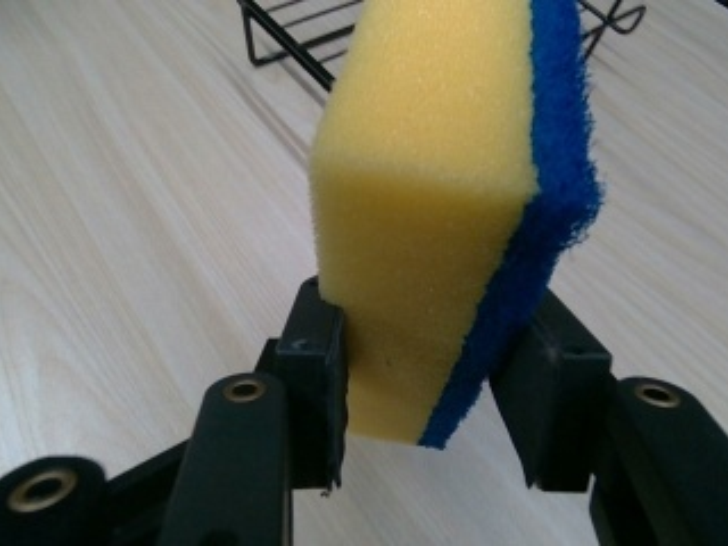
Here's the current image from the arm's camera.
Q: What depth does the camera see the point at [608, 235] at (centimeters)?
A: Roughly 26.2 cm.
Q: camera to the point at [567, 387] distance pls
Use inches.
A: About 2.8 in.
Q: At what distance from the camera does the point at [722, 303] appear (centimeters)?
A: About 24.7 cm.
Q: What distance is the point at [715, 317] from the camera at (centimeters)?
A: It's 24.2 cm away.
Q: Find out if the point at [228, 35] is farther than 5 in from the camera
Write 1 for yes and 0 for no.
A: 1
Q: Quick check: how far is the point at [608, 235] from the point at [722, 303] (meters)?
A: About 0.064 m, straight-line.
